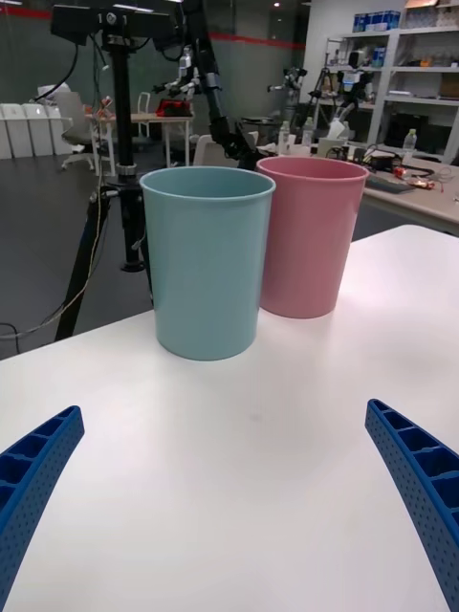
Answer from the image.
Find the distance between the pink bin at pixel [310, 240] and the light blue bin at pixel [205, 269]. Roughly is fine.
roughly 18 cm
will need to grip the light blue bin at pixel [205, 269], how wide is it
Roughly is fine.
roughly 14 cm
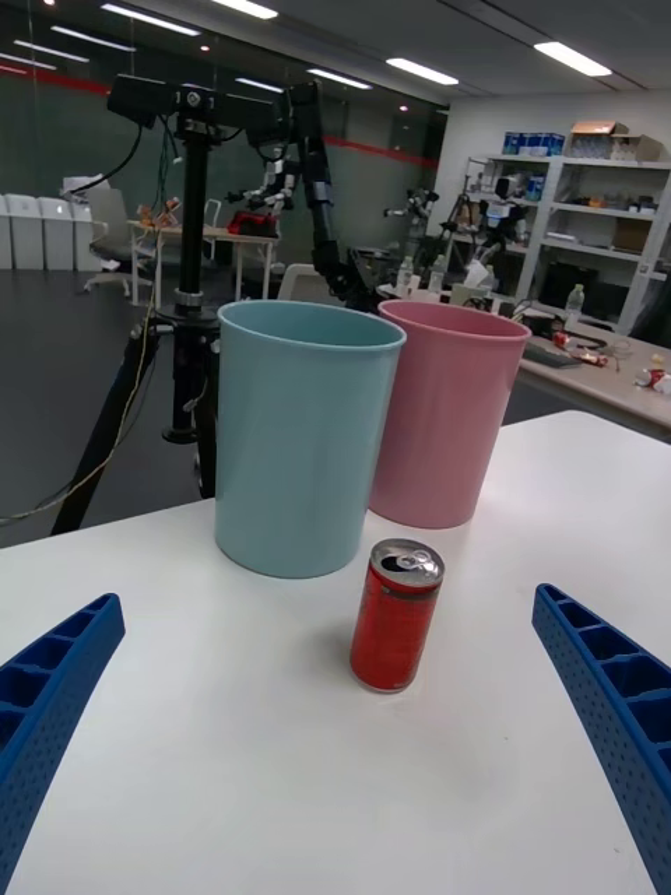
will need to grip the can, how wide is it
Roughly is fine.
roughly 5 cm
